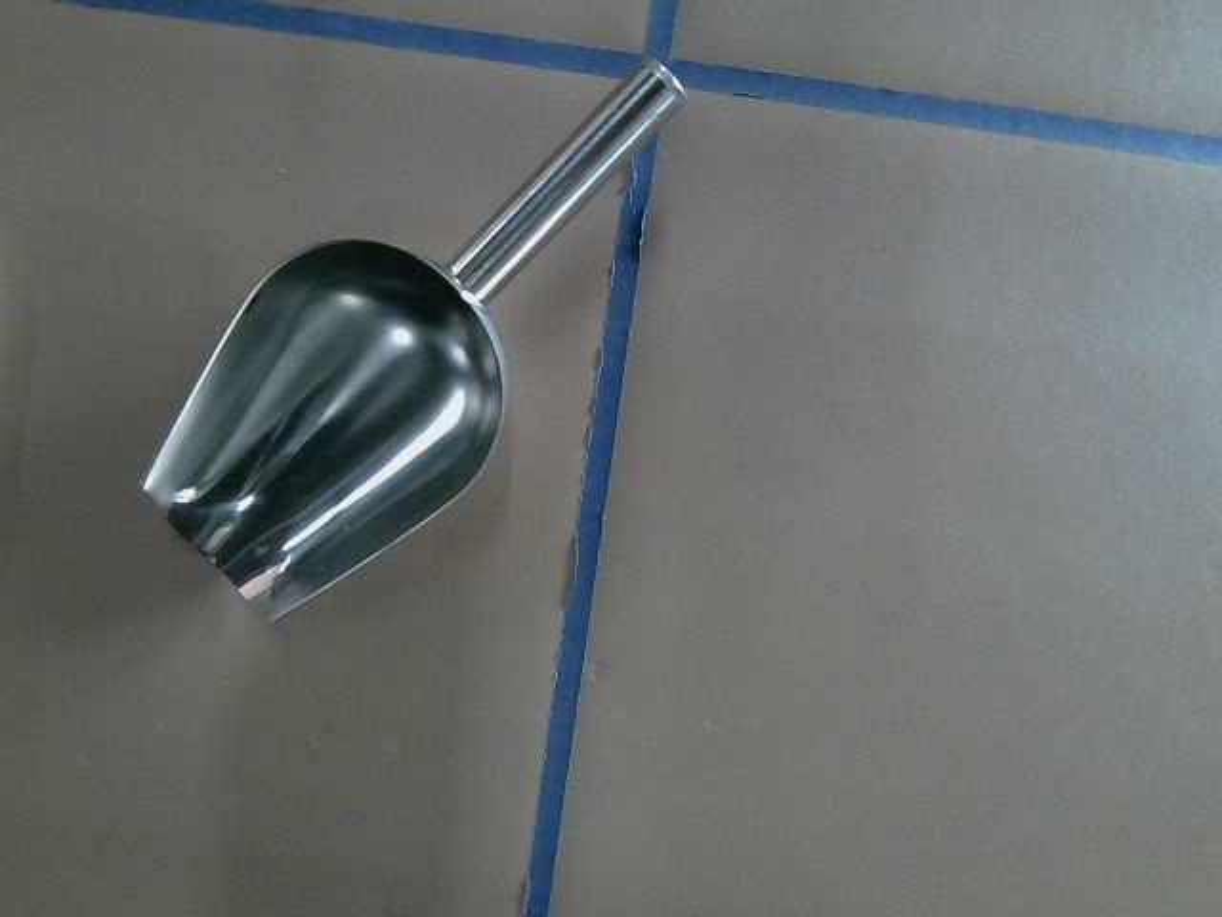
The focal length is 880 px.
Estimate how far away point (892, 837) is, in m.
0.344
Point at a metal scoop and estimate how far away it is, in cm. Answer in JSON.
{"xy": [337, 442], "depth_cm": 31.3}
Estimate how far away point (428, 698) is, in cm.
34.2
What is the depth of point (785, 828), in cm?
34.4
